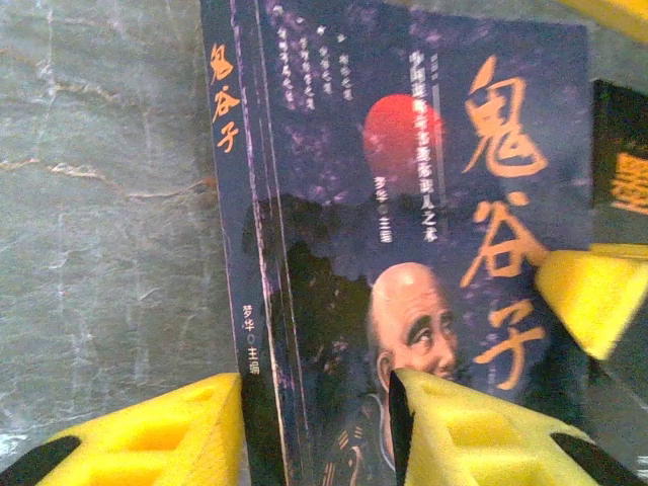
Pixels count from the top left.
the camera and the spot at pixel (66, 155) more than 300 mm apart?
no
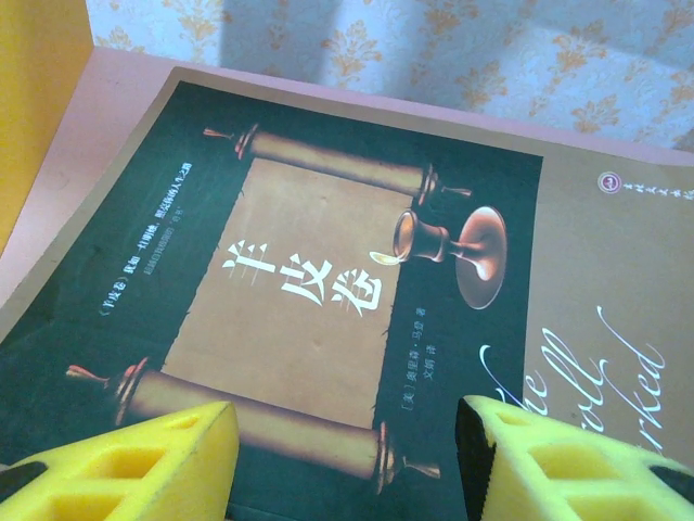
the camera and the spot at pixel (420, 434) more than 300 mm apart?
no
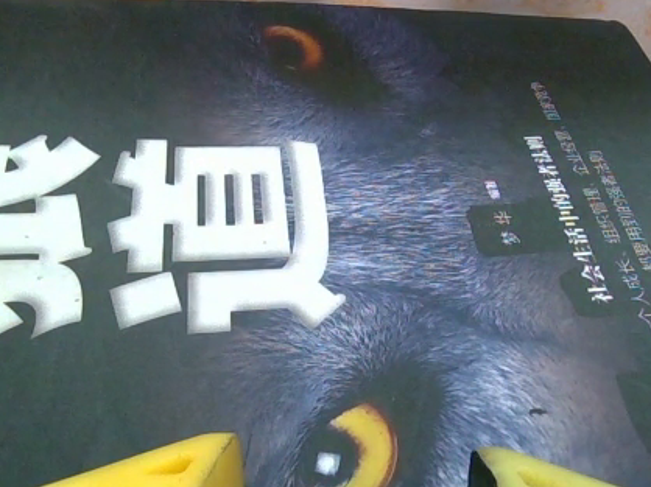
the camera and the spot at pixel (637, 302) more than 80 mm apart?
yes
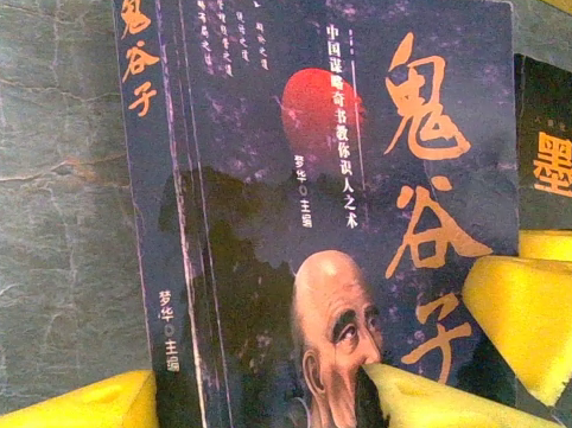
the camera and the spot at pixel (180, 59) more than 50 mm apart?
yes
